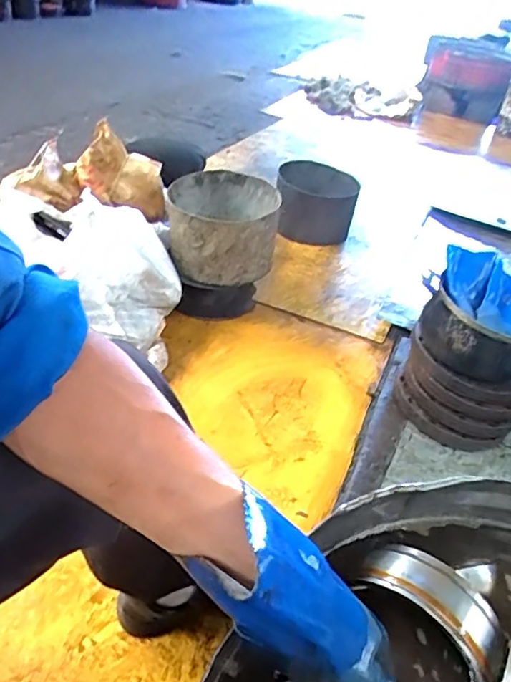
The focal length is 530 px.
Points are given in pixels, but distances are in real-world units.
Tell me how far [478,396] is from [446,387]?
0.062 m

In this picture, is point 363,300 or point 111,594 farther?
point 363,300

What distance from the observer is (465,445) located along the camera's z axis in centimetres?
107.8

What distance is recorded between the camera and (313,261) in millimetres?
1698

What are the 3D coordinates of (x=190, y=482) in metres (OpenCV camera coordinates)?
(-0.044, 0.095, 0.358)

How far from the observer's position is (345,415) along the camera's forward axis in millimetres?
1177

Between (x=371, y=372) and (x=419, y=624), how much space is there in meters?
0.858

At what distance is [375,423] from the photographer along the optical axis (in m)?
1.140

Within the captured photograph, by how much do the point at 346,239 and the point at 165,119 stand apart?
116.5 centimetres

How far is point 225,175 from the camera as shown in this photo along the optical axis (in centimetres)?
139.3

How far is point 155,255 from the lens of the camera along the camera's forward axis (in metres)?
1.252

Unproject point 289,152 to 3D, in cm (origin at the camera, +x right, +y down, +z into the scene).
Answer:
(15.1, -83.7, 236.0)

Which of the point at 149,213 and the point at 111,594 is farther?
the point at 149,213

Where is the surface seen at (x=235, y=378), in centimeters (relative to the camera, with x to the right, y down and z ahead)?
(-4.7, 8.9, 125.8)

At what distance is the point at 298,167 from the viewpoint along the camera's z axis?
182.3 centimetres

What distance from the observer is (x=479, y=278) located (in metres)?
1.083

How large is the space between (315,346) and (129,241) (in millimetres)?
532

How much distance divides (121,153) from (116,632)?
1.042 m

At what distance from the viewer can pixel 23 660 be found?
737 millimetres

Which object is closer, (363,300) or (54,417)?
(54,417)

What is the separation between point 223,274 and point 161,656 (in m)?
0.836

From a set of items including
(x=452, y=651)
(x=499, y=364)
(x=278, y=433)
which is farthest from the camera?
(x=278, y=433)

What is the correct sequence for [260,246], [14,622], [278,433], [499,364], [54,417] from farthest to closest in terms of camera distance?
[260,246]
[278,433]
[499,364]
[14,622]
[54,417]
